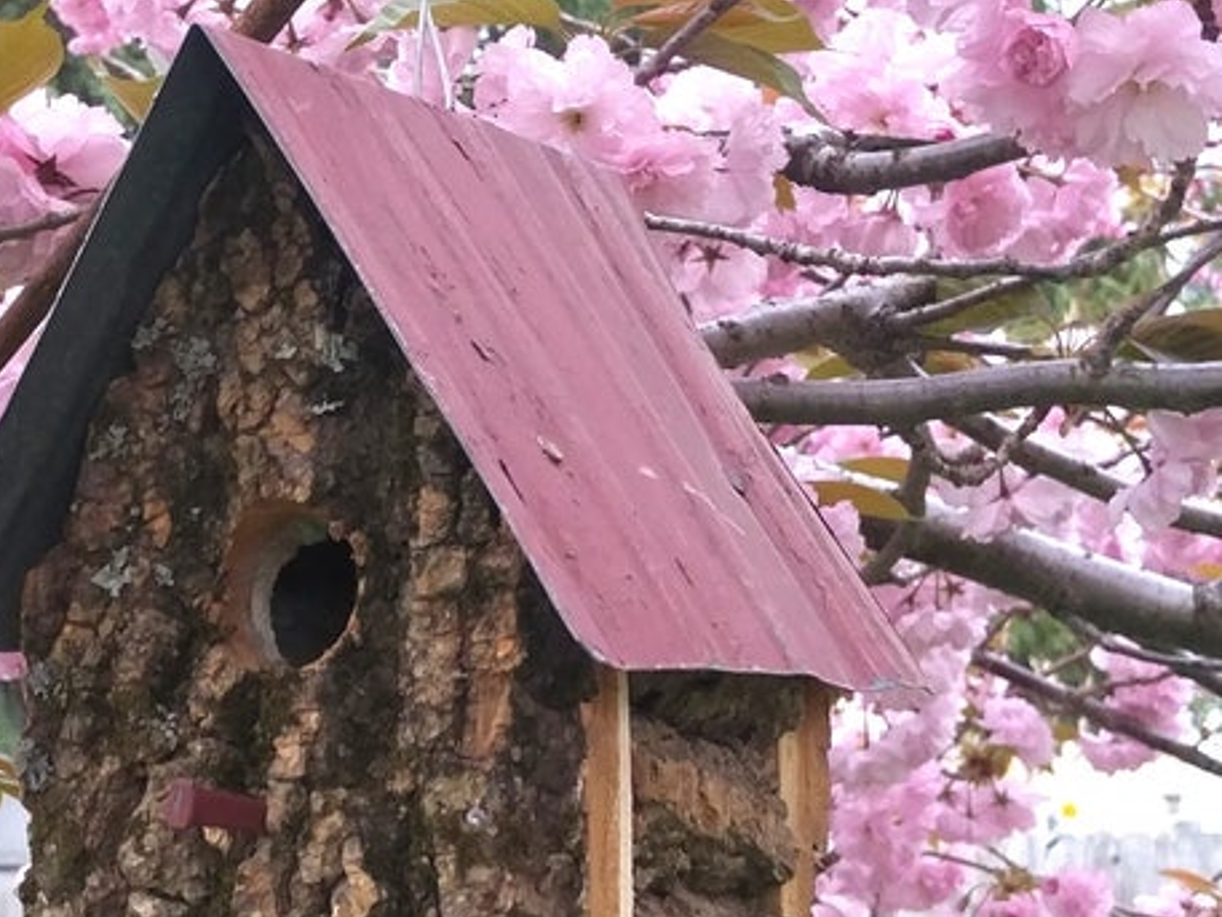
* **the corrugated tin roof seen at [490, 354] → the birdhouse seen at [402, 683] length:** 78 millimetres
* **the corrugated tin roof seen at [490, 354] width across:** 220 millimetres
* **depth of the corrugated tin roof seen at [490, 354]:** 810 millimetres
